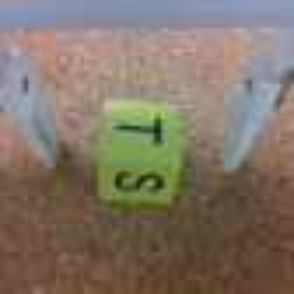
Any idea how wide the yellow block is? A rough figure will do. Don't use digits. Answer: three centimetres
